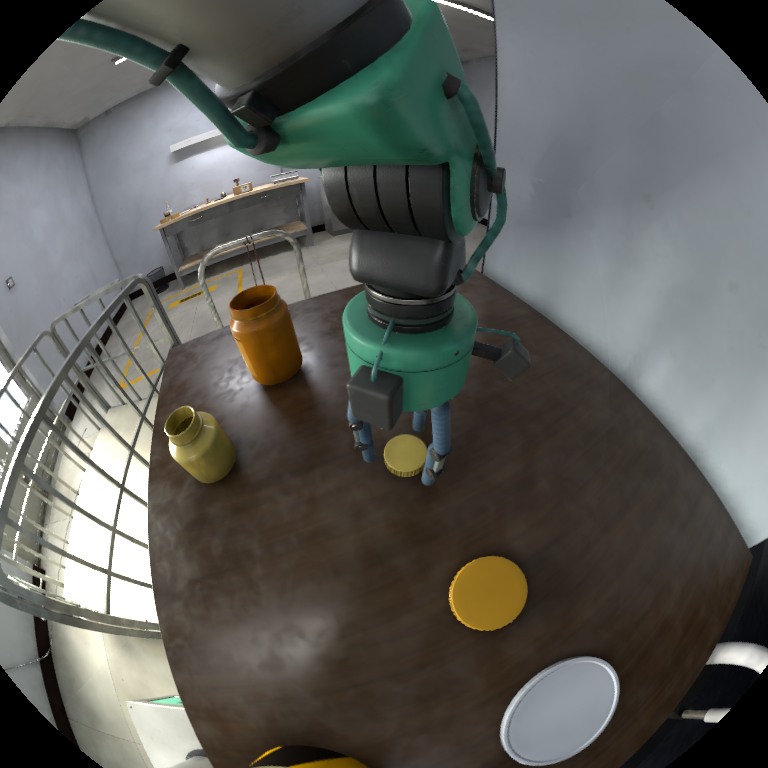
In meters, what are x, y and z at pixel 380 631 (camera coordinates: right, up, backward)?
(-0.004, -0.255, -0.218)

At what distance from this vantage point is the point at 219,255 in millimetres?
2663

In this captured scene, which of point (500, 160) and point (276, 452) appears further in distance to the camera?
point (500, 160)

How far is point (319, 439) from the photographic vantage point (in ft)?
1.281

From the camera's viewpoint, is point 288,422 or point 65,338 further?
point 65,338

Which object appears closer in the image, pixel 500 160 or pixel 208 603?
pixel 208 603

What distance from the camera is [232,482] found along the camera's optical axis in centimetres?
34.2

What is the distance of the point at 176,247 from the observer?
274.9 centimetres

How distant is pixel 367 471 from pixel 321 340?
0.962ft

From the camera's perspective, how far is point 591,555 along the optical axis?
0.798 ft

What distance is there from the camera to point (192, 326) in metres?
2.052

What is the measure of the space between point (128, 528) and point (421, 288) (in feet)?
4.627

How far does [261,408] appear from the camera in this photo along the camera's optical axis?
0.433 metres

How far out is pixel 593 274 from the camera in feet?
1.411

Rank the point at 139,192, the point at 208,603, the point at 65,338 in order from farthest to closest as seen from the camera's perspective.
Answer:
the point at 139,192 > the point at 65,338 > the point at 208,603

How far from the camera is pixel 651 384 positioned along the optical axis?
0.375 m

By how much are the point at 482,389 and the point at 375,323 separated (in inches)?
11.96

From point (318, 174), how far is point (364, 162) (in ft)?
13.163

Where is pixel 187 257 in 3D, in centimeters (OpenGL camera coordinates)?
(-254.2, 163.7, -284.9)

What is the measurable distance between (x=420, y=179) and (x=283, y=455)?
0.365 metres

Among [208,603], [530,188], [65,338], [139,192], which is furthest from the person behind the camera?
[139,192]

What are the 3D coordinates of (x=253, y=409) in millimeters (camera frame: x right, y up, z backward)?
(-212, -41, -432)

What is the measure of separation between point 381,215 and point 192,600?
0.430 metres
